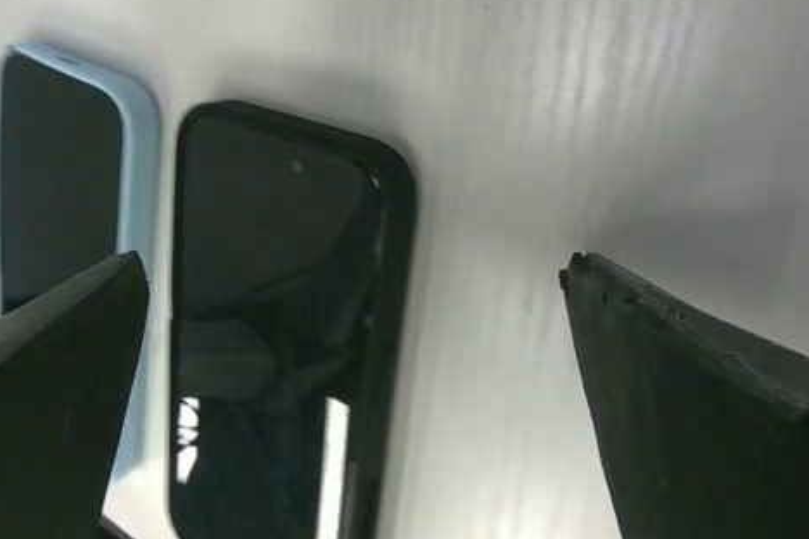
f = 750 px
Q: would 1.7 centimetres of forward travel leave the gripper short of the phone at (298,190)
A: yes
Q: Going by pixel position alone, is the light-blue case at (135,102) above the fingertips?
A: yes
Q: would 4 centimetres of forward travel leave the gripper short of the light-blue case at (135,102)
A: yes
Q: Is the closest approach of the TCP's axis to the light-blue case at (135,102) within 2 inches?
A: no
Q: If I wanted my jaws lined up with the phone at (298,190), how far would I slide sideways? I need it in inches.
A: 0.6 to the left
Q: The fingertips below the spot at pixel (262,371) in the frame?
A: no
